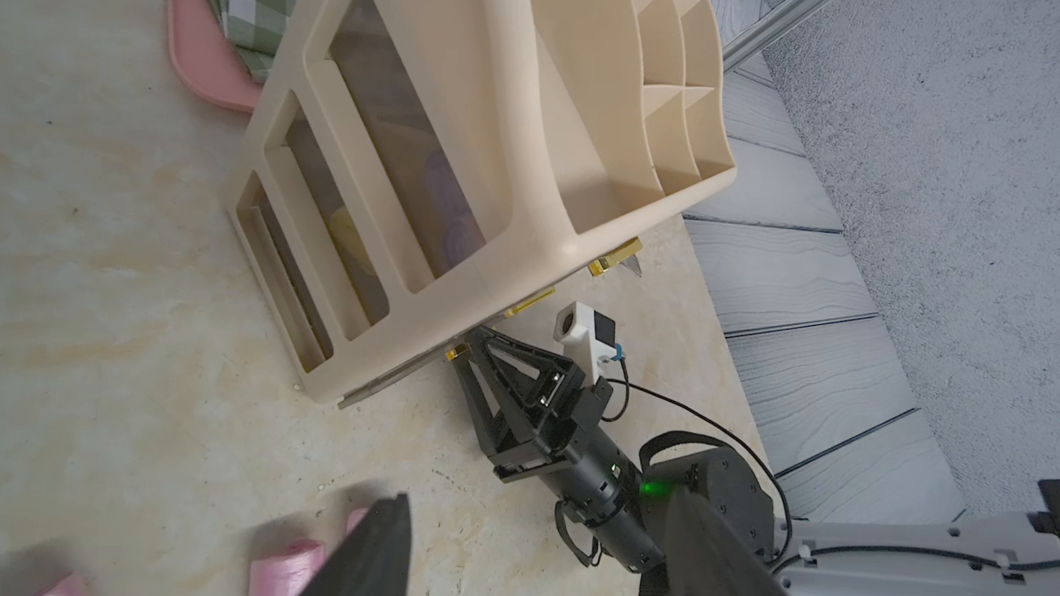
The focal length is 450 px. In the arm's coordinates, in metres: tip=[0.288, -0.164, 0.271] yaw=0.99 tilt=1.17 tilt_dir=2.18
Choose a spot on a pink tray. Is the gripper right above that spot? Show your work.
Pink tray: pixel (199, 33)
Spot straight below the gripper: (230, 540)
Error right in the image ≈ -0.120 m
Error up in the image ≈ 0.308 m
Image right, in the arm's axes = (cos(yaw), sin(yaw)) = (cos(0.99), sin(0.99)) = (0.549, 0.836)
Image up, in the arm's axes = (-sin(yaw), cos(yaw)) = (-0.836, 0.549)
Move = error right × image right + error up × image up = -0.120 × (0.549, 0.836) + 0.308 × (-0.836, 0.549) = (-0.323, 0.069) m
Goal = tip + move = (0.288, -0.164) + (-0.323, 0.069) = (-0.035, -0.095) m
Length of the move = √((-0.323)² + 0.069²) = 0.330 m
Lined up (within 0.02 m)? 0.330 ≥ 0.02, so no
